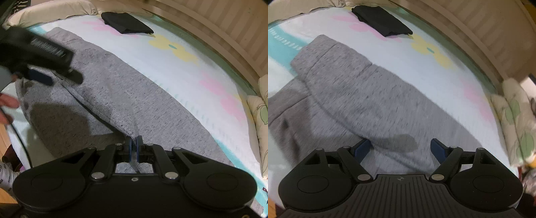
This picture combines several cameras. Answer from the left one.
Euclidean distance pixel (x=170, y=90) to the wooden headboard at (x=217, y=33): 1004 mm
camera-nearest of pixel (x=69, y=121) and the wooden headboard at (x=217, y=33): Pixel (x=69, y=121)
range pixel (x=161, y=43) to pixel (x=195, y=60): 198 mm
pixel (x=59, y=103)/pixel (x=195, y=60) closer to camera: Pixel (x=59, y=103)
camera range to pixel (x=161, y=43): 537 mm
